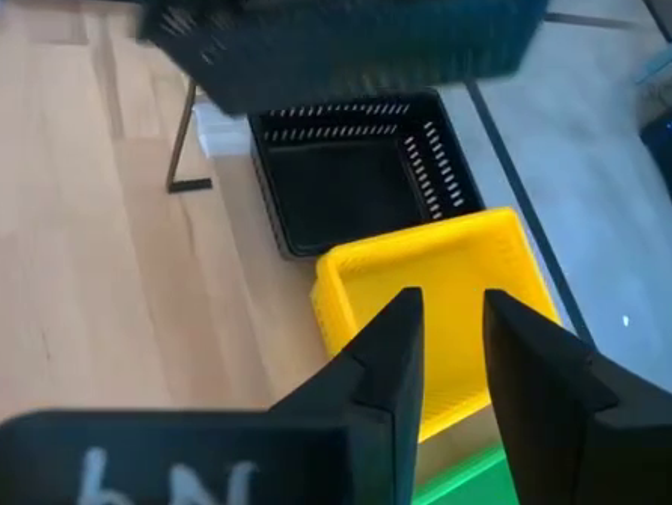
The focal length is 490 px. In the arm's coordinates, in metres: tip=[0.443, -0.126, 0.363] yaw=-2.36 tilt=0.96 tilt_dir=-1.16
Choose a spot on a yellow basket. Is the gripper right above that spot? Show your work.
Yellow basket: at (458, 257)
Going straight down, the gripper lands at: (207, 448)
Offset right in the image ≈ 0.123 m
Offset up in the image ≈ 0.119 m
Image right, in the arm's axes = (cos(yaw), sin(yaw)) = (cos(-2.36), sin(-2.36)) = (-0.710, -0.704)
Image up, in the arm's axes = (-sin(yaw), cos(yaw)) = (0.704, -0.710)
Move = offset right * image right + offset up * image up = 0.123 * (-0.710, -0.704) + 0.119 * (0.704, -0.710) = (-0.004, -0.171) m
Target = tip + move = (0.443, -0.126) + (-0.004, -0.171) = (0.439, -0.297) m
Length of the move = sqrt((-0.004)^2 + (-0.171)^2) = 0.171 m
Lined up (within 0.02 m)? 0.171 >= 0.02, so no
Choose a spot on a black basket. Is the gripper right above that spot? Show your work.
Black basket: at (359, 160)
Going straight down, the gripper lands at: (207, 448)
Offset right in the image ≈ 0.057 m
Offset up in the image ≈ 0.208 m
Image right, in the arm's axes = (cos(yaw), sin(yaw)) = (cos(-2.36), sin(-2.36)) = (-0.710, -0.704)
Image up, in the arm's axes = (-sin(yaw), cos(yaw)) = (0.704, -0.710)
Move = offset right * image right + offset up * image up = 0.057 * (-0.710, -0.704) + 0.208 * (0.704, -0.710) = (0.106, -0.188) m
Target = tip + move = (0.443, -0.126) + (0.106, -0.188) = (0.549, -0.314) m
Length of the move = sqrt(0.106^2 + (-0.188)^2) = 0.216 m
Lined up (within 0.02 m)? 0.216 >= 0.02, so no
